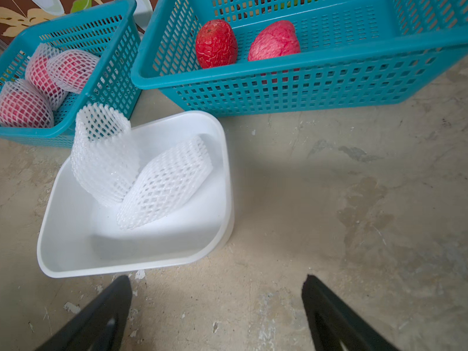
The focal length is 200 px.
The distance from the fingertips to the white tray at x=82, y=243 is 27 cm.
